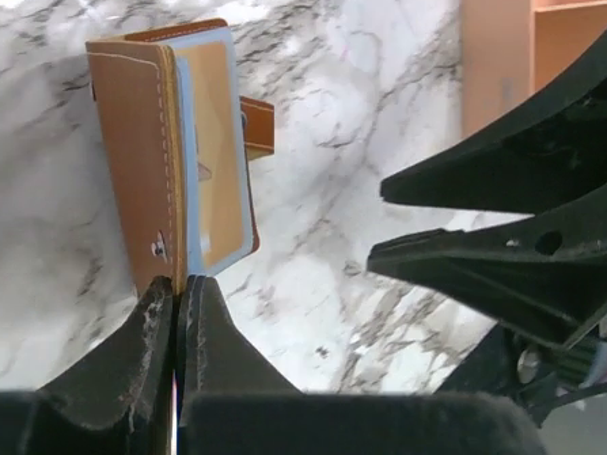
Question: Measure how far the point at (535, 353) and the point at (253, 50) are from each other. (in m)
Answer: Roughly 0.342 m in a straight line.

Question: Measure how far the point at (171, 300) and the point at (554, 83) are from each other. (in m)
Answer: Roughly 0.164 m in a straight line.

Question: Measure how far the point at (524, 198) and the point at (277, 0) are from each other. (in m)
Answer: Roughly 0.136 m in a straight line.

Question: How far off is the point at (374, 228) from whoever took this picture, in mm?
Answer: I'd estimate 335 mm.

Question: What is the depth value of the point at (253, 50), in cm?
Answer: I'd estimate 25.9 cm.

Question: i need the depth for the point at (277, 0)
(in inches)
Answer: 10.4 in or so.

